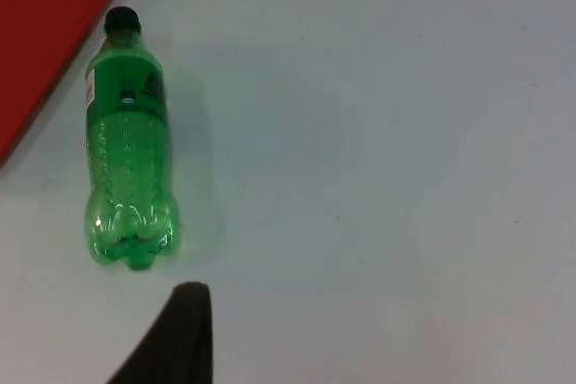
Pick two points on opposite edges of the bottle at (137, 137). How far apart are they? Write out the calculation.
True span ≈ 5.7 cm
Edges: (87, 137), (168, 137)
Apparent span = 168 - 87 = 81 px
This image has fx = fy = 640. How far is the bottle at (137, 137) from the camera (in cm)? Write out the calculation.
Depth = focal length × true span / apparent span = 640 × 5.7 / 81 = 45.0 cm
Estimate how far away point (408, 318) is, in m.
0.410
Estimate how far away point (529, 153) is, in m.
0.494
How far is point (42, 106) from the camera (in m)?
0.538
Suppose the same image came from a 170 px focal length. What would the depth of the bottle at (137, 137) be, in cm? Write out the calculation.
Depth = focal length × true span / apparent span = 170 × 5.7 / 81 = 12.0 cm
